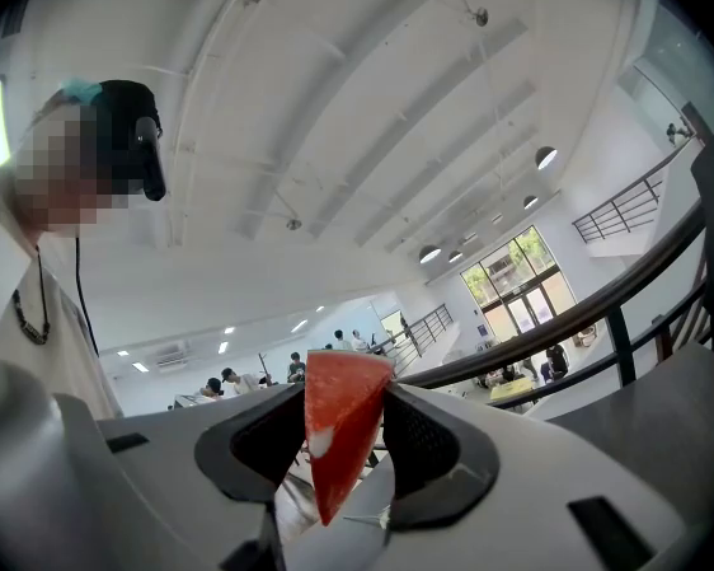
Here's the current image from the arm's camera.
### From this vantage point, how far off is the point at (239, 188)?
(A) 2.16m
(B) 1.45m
(A)

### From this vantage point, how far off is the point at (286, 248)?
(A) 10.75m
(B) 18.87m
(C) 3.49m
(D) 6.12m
(C)

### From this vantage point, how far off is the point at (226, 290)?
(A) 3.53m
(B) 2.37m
(B)

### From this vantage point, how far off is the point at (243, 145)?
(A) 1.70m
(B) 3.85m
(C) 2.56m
(A)

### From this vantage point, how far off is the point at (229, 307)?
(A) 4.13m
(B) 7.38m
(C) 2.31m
(C)

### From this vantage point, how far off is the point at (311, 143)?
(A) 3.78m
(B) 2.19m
(B)

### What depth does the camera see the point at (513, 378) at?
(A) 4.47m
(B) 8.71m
(A)

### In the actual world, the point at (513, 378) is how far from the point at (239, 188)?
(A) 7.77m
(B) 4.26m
(A)

